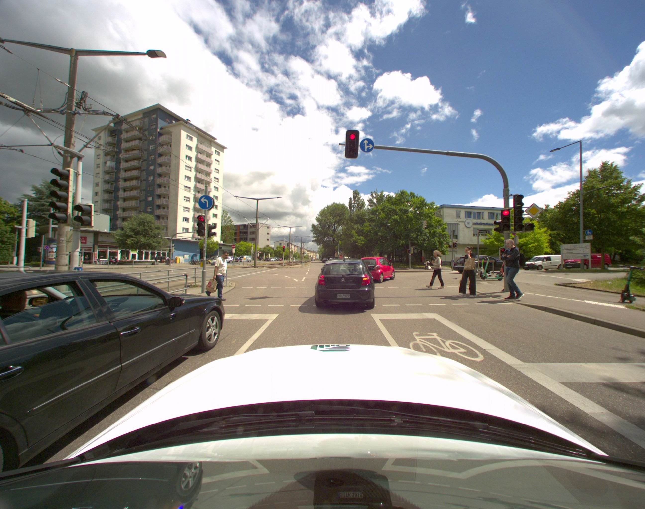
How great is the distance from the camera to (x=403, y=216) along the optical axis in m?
40.8

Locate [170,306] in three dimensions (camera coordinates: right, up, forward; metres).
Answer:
(-2.01, -0.67, 3.09)

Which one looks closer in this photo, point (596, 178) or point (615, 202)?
point (615, 202)

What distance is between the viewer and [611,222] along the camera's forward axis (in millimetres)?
18084

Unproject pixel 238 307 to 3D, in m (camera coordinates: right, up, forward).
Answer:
(-2.59, -1.56, 7.00)

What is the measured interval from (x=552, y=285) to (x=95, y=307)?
16543 millimetres

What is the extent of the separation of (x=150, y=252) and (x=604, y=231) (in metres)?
69.6

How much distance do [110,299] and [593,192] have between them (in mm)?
28609

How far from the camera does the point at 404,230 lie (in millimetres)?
35937

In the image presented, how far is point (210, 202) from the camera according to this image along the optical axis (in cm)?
967

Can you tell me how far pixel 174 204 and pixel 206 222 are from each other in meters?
10.1

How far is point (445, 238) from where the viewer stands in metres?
41.4

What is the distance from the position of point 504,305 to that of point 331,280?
5.08 metres

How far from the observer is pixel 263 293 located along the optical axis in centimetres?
997

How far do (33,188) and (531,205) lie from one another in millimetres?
85916

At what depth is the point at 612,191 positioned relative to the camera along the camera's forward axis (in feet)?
64.1

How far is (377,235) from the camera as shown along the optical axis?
138 ft

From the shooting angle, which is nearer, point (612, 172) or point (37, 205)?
point (612, 172)

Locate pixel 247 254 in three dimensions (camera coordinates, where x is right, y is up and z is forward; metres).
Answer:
(-23.72, -0.31, 71.91)

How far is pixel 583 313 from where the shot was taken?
5530 millimetres

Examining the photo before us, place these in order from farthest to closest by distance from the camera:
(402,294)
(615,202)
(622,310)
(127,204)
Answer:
(127,204)
(615,202)
(402,294)
(622,310)

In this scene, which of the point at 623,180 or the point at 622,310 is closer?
the point at 622,310

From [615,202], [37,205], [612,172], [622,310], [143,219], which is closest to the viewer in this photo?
[622,310]
